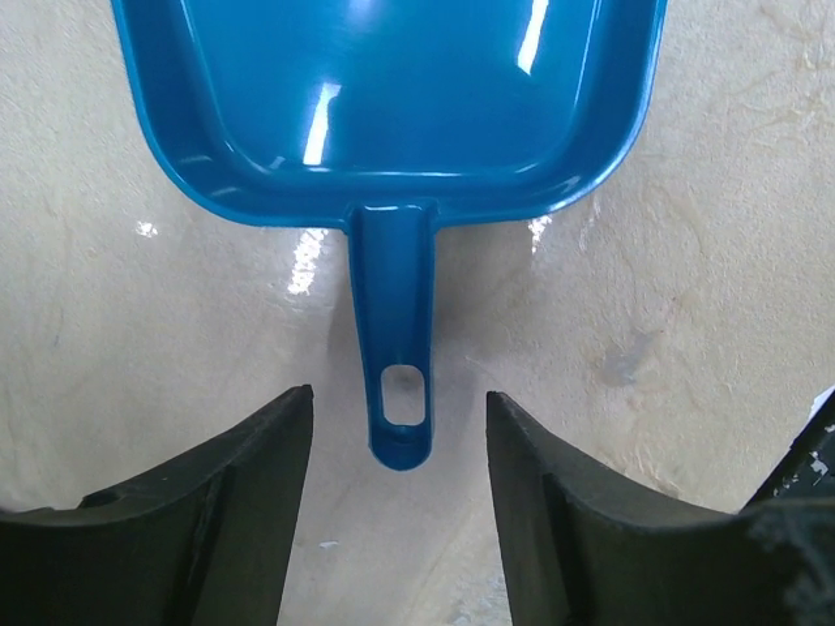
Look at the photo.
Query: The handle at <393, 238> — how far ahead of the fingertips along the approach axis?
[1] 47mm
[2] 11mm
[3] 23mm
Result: 3
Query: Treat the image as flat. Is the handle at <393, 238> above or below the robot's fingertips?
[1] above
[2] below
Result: 1
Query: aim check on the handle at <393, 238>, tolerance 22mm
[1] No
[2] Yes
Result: 1
